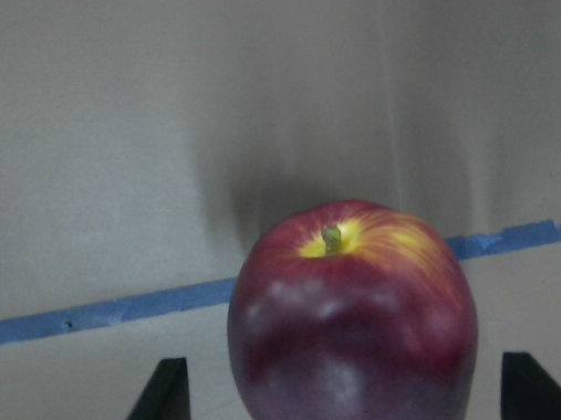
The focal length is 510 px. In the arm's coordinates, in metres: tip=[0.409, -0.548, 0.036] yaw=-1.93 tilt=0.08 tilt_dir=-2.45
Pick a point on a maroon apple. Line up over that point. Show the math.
Maroon apple: pixel (353, 324)
Where the gripper would land: (341, 366)
Error right in the picture ≈ 0.000 m
Error up in the picture ≈ 0.025 m
Picture right, in the arm's axes = (cos(yaw), sin(yaw)) = (cos(-1.93), sin(-1.93)) = (-0.352, -0.936)
Picture up, in the arm's axes = (-sin(yaw), cos(yaw)) = (0.936, -0.352)
Move = error right × picture right + error up × picture up = 0.000 × (-0.352, -0.936) + 0.025 × (0.936, -0.352) = (0.023, -0.009) m
Target = tip + move = (0.409, -0.548) + (0.023, -0.009) = (0.432, -0.557) m
Distance to move = √(0.023² + (-0.009)²) = 0.025 m
Lined up before moving (within 0.02 m)? 0.025 ≥ 0.02, so no
